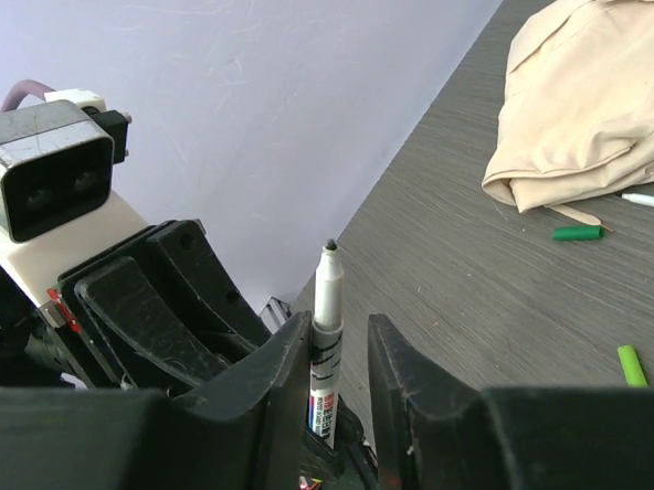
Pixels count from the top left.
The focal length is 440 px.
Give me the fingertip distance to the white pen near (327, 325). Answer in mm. Estimated at 17mm.
